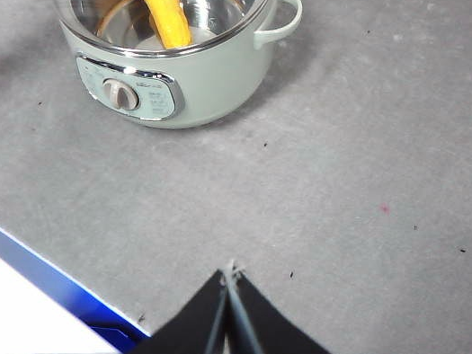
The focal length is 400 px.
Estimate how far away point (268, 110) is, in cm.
52.0
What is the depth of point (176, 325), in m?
0.09
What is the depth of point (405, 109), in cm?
51.6
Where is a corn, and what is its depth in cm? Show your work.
Position in the image: (166, 16)
Edge pixels: (153, 20), (183, 10)
Span in pixels = √((183 - 153)² + (20 - 10)²) = 32 px
Physical span ≈ 3.7 cm
Depth = focal length · physical span / span in pixels = 400 · 3.7 / 32 = 46.2 cm
